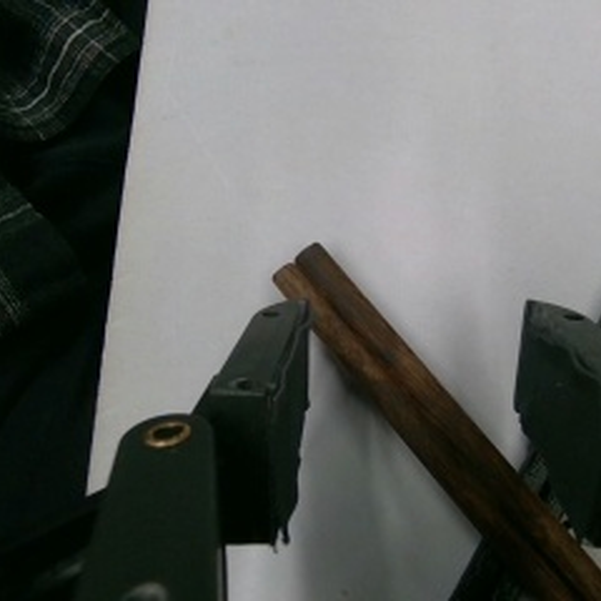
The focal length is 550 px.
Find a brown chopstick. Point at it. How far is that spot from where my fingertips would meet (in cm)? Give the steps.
Where the fingertips would meet: at (402, 332), depth ≈ 11.2 cm
Brown chopstick: at (557, 572), depth ≈ 9.7 cm
Ahead = object depth - fingertip depth = 9.7 - 11.2 = -1.5 cm
Right of the fingertips ≈ 2.6 cm
Down from the fingertips ≈ 4.2 cm
Total distance = √(ahead² + right² + down²) = √((-1.5)² + 2.6² + 4.2²) = 5.2 cm
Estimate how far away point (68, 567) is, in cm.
5.8
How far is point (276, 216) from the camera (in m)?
0.13
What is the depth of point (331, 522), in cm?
10.6
